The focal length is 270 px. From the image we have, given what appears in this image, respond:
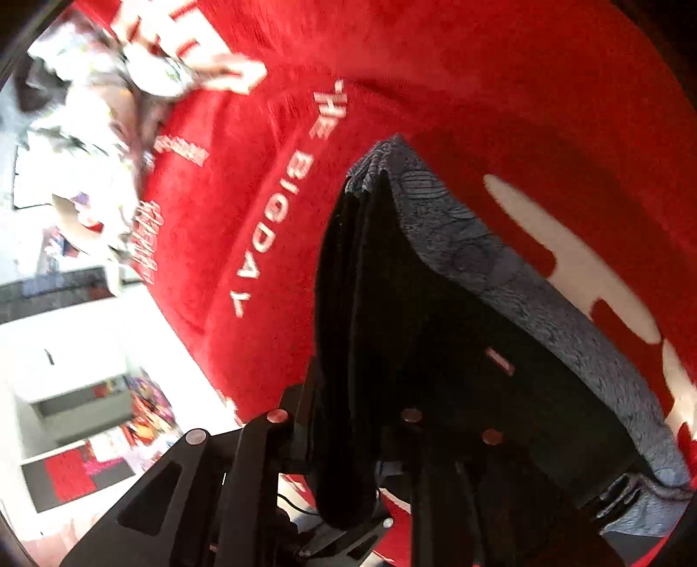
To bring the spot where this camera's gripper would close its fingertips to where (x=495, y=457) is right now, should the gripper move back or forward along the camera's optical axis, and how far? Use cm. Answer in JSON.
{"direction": "back", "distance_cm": 7.4}

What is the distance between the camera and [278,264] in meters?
0.260

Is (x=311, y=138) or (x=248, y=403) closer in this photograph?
(x=311, y=138)

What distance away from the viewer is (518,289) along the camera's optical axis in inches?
5.01

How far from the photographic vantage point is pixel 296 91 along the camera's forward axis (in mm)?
223

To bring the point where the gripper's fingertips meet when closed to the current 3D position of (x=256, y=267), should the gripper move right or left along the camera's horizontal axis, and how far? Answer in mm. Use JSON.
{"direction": "left", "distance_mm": 96}

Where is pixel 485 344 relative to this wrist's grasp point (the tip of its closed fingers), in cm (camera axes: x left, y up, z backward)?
(-8.0, 0.9, -0.6)

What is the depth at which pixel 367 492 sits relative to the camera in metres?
0.082

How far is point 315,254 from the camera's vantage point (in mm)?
233

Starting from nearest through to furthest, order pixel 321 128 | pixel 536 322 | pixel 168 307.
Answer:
pixel 536 322, pixel 321 128, pixel 168 307

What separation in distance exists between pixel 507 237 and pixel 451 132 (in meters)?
0.087

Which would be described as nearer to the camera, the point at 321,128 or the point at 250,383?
the point at 321,128

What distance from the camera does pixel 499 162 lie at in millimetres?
145

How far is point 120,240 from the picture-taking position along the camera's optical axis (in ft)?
1.514

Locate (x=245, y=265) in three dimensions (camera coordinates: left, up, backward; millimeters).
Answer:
(113, 35, -295)

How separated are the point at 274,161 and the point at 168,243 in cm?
26.0

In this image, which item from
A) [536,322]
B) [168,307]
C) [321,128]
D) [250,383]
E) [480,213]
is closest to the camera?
[536,322]

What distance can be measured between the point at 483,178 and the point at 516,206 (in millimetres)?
31

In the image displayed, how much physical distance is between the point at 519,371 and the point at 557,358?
0.029 m

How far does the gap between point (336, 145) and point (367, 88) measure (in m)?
0.062

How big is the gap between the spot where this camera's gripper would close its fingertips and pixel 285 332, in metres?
0.139

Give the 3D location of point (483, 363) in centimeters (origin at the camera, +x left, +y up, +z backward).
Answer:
(-8.1, -3.9, -13.5)

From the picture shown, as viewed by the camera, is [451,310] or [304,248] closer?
[451,310]

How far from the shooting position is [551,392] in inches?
4.66

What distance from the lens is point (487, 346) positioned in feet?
0.442

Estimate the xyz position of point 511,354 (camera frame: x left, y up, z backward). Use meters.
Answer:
(-0.097, -0.034, -0.130)

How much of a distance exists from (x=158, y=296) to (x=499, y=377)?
22.45 inches
